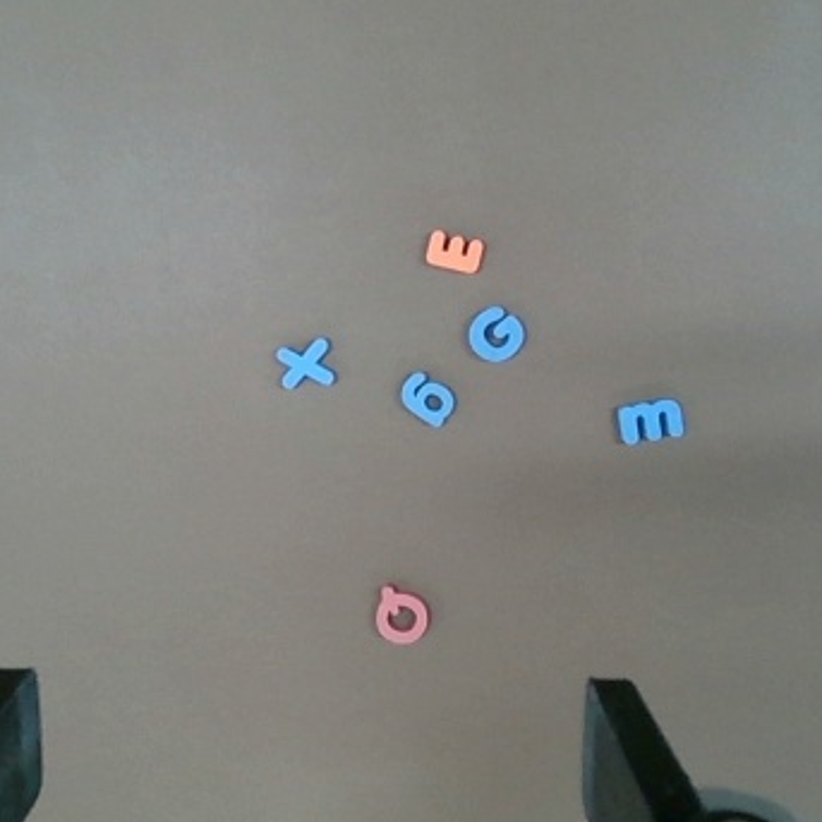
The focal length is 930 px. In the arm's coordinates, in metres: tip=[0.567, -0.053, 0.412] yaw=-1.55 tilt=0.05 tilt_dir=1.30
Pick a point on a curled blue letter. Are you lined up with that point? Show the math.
Curled blue letter: at (430, 399)
Where the gripper would land: (385, 421)
Error right in the image ≈ 0.028 m
Error up in the image ≈ 0.014 m
Image right, in the arm's axes = (cos(yaw), sin(yaw)) = (cos(-1.55), sin(-1.55)) = (0.021, -1.000)
Image up, in the arm's axes = (-sin(yaw), cos(yaw)) = (1.000, 0.021)
Move = error right × image right + error up × image up = 0.028 × (0.021, -1.000) + 0.014 × (1.000, 0.021) = (0.015, -0.028) m
Target = tip + move = (0.567, -0.053) + (0.015, -0.028) = (0.582, -0.081) m
Length of the move = √(0.015² + (-0.028)²) = 0.032 m
Lined up (within 0.02 m)? 0.032 ≥ 0.02, so no
